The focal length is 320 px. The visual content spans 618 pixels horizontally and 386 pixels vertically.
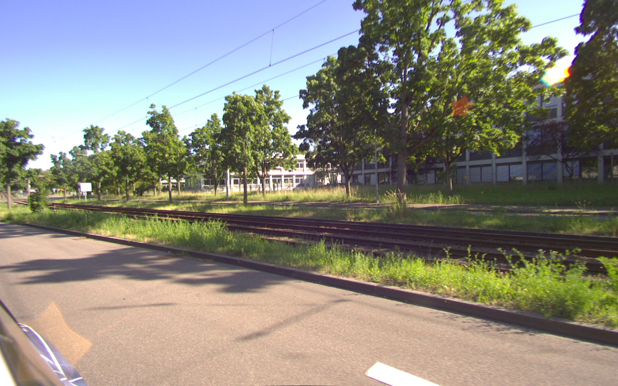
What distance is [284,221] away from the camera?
16173mm

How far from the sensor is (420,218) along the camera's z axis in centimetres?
1383

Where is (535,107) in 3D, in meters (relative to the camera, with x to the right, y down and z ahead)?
(8.60, -3.03, 11.92)

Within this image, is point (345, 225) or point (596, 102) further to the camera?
point (596, 102)

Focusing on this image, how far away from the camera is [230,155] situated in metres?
22.9

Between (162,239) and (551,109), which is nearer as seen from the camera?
(162,239)

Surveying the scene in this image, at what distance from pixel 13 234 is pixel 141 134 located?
5766 cm

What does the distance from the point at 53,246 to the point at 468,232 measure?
12938 millimetres

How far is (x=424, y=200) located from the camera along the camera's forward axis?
25.8 metres

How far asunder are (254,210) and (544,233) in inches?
625

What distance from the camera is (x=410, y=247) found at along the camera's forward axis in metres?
8.64

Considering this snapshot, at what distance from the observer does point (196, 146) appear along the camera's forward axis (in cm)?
4523

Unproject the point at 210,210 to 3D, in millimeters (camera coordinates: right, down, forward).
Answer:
(-6733, 1328, 23196)

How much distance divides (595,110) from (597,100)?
940mm

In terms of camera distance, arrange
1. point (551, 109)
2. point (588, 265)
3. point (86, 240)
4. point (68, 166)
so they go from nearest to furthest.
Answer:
point (588, 265)
point (86, 240)
point (551, 109)
point (68, 166)

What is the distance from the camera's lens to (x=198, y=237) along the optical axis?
8401mm

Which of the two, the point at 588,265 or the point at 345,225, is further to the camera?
the point at 345,225

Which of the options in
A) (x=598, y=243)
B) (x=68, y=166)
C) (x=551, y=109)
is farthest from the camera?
(x=68, y=166)

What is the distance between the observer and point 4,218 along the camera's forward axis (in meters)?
20.0

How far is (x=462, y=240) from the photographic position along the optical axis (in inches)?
361

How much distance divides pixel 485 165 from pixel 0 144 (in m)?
51.8

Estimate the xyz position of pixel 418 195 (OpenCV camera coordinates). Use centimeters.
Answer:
(1219, 40, 3427)

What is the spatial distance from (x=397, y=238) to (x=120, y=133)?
128ft
